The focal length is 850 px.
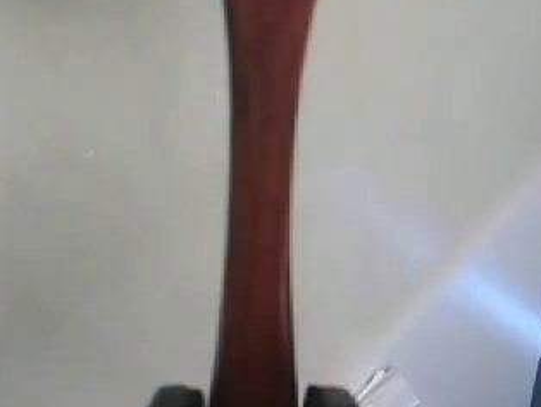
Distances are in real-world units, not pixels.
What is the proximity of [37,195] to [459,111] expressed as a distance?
0.249 meters

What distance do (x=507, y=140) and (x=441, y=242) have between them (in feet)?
0.237

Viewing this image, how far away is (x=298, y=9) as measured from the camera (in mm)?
97

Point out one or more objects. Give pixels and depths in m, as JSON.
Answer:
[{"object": "spoon", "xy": [259, 154], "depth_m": 0.101}]

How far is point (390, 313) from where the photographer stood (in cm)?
52.6

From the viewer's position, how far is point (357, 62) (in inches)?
13.21

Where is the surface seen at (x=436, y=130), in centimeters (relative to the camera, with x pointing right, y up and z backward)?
(8.3, 3.6, -42.4)

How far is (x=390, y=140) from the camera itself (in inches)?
15.50

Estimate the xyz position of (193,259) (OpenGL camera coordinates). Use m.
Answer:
(-0.030, -0.022, -0.330)

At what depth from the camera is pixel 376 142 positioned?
0.384 meters

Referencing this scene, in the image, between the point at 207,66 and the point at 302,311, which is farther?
the point at 302,311

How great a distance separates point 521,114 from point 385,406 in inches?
9.30

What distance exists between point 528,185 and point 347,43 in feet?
0.995

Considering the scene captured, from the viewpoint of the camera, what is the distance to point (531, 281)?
0.748m

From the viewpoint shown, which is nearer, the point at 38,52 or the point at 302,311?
the point at 38,52

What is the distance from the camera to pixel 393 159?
407mm

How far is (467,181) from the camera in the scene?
49.7 centimetres

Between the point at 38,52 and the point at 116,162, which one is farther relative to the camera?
the point at 116,162
